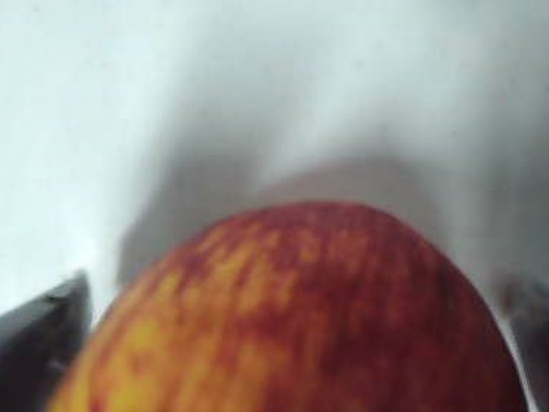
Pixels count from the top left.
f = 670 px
Point to an apple, then give the depth in centimetres. Return JSON.
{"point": [293, 360], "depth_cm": 7.8}
